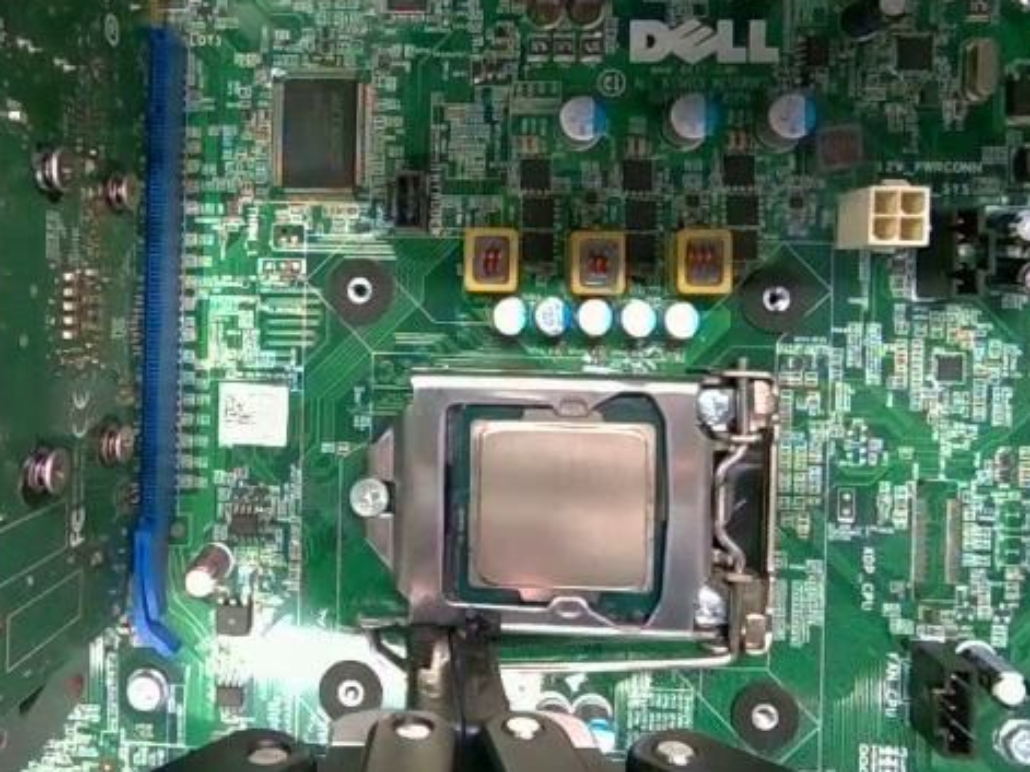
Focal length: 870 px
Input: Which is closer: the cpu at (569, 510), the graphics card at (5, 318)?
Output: The graphics card is closer.
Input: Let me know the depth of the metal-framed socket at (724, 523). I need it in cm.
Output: Depth: 15.3cm.
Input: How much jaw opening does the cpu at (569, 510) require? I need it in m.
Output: Probably around 0.033m.
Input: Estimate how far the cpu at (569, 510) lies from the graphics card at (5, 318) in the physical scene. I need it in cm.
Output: Looks like 9.8cm.
